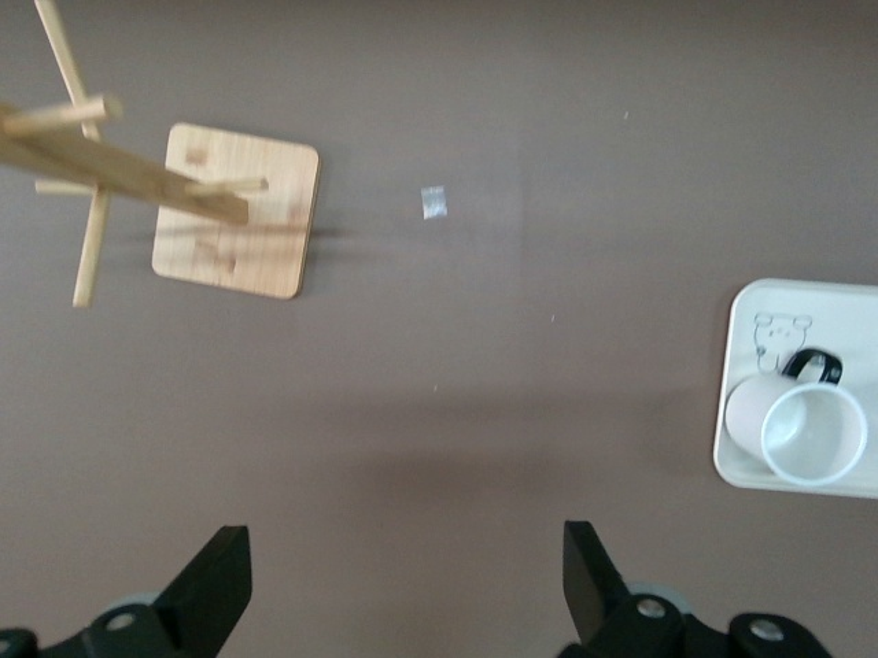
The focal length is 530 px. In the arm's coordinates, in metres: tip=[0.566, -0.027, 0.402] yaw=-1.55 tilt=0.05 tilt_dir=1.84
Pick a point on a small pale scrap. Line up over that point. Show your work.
Small pale scrap: pixel (431, 195)
Going straight down, the gripper lands at: (453, 354)
Gap right in the picture ~ -0.020 m
Gap up in the picture ~ 0.168 m
Picture right, in the arm's axes = (cos(yaw), sin(yaw)) = (cos(-1.55), sin(-1.55)) = (0.021, -1.000)
Picture up, in the arm's axes = (-sin(yaw), cos(yaw)) = (1.000, 0.021)
Move = gap right * picture right + gap up * picture up = -0.020 * (0.021, -1.000) + 0.168 * (1.000, 0.021) = (0.168, 0.024) m
Goal = tip + move = (0.566, -0.027) + (0.168, 0.024) = (0.734, -0.003) m
Length of the move = sqrt(0.168**2 + 0.024**2) = 0.170 m
Already lined up (within 0.02 m)? 0.170 >= 0.02, so no
